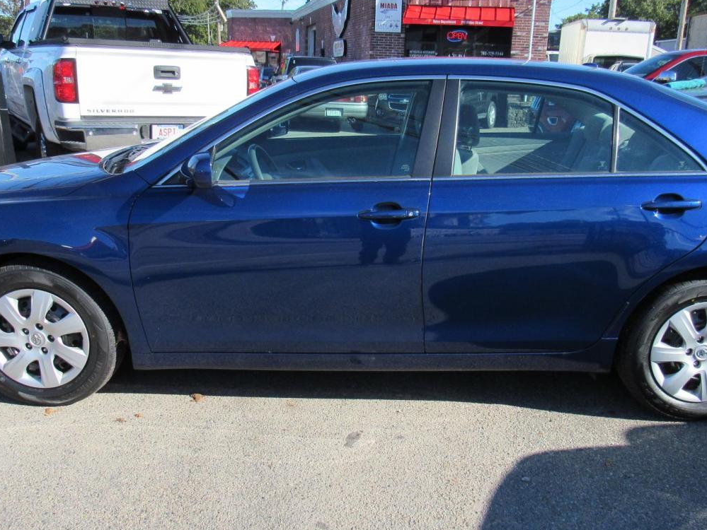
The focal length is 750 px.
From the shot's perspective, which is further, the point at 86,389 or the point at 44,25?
the point at 44,25

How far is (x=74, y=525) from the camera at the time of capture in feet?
9.25

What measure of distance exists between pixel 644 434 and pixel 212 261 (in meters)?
2.20

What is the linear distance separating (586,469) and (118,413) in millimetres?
2250

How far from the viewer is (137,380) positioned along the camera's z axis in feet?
13.5

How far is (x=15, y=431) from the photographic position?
139 inches

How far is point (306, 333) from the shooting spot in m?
3.58

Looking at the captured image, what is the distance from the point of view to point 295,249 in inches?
136

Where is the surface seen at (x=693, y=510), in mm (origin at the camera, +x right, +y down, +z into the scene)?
(1349, 976, 2896)

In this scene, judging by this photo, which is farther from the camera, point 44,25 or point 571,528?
point 44,25

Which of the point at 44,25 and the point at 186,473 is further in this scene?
the point at 44,25

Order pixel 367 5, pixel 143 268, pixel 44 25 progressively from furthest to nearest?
pixel 367 5
pixel 44 25
pixel 143 268

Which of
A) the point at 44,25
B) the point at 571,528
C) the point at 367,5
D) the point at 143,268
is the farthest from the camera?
the point at 367,5

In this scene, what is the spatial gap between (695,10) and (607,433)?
252 feet

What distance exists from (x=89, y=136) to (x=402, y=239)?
213 inches

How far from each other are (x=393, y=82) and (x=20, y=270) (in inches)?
78.1

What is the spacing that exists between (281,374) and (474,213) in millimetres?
1526

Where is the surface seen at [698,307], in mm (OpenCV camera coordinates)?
(1629, 202, 3492)

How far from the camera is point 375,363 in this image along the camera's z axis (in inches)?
143

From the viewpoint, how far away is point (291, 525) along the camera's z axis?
283 centimetres

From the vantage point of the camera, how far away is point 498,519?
2.85 meters

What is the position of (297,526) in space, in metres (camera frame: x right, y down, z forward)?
(-0.21, 1.00, 2.82)

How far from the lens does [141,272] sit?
353 cm
